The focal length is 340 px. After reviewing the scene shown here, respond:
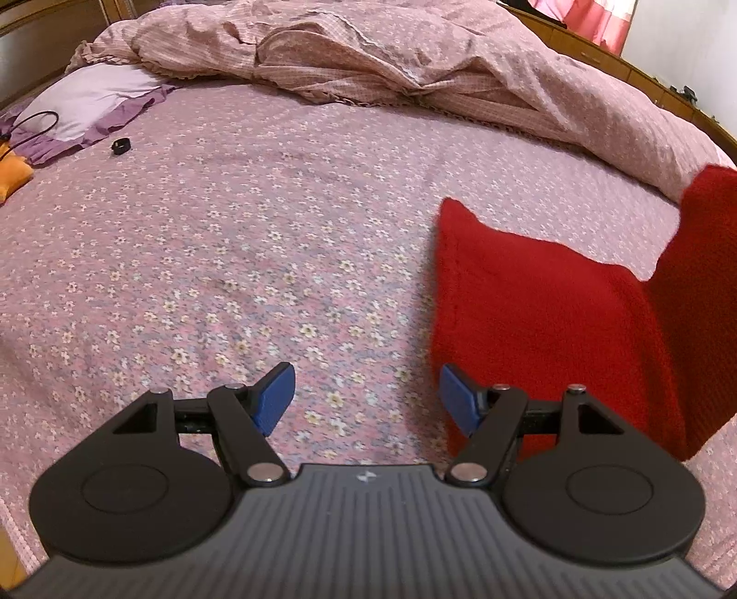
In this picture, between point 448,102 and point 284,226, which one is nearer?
point 284,226

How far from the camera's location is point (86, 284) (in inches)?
8.83

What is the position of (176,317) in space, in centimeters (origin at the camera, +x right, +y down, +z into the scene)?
(-13.9, 2.0, 22.3)

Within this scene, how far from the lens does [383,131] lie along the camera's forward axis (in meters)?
0.473

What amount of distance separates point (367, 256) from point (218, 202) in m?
0.163

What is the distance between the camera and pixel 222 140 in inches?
15.97

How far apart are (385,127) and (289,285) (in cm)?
34.5

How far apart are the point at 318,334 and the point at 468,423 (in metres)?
0.148

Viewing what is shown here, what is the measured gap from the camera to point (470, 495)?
0.053m

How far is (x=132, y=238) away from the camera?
26.8 cm

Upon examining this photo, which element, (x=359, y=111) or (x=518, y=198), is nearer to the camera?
(x=518, y=198)

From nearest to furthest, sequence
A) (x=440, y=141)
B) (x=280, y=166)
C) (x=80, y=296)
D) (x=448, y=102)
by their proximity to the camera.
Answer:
(x=80, y=296) < (x=280, y=166) < (x=440, y=141) < (x=448, y=102)

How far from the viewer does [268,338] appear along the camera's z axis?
0.740ft

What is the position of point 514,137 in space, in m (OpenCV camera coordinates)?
(0.267, -0.278, 0.543)

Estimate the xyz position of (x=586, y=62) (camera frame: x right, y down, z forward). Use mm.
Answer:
(1425, -1482, 1529)

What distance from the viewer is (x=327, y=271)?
10.81 inches

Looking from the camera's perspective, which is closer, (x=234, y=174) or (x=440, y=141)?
(x=234, y=174)

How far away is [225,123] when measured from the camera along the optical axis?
441mm

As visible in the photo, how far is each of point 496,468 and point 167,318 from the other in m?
0.236

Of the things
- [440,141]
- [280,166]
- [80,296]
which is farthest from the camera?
[440,141]

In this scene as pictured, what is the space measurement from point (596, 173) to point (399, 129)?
0.391 meters

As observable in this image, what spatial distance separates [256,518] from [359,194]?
1.109 ft

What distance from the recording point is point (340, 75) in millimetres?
506
